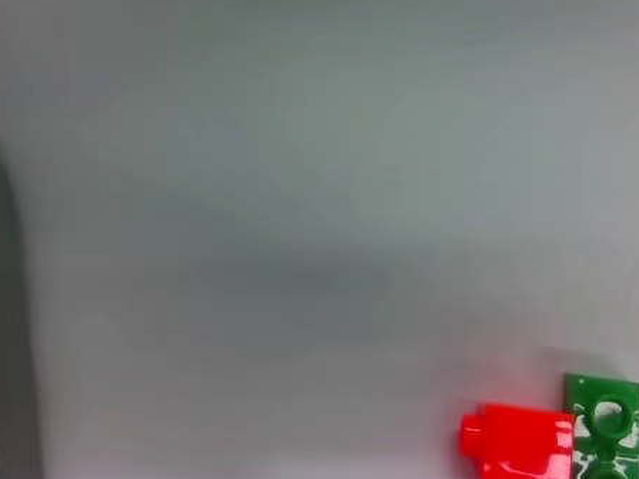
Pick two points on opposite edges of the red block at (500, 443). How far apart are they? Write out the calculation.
Actual size ≈ 2.4 cm
Edge pixels: (459, 442), (572, 447)
Size in the image = √((572 − 459)² + (447 − 442)²) = 113 px
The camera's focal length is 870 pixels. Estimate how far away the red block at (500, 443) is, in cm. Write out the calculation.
Depth = focal length × actual size ÷ size in the image = 870 × 2.4 ÷ 113 = 18.5 cm
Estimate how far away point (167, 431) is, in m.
0.212
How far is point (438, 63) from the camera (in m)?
0.227
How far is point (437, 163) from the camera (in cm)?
22.1
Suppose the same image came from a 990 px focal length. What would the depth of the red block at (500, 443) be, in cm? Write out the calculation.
Depth = focal length × actual size ÷ size in the image = 990 × 2.4 ÷ 113 = 21.0 cm
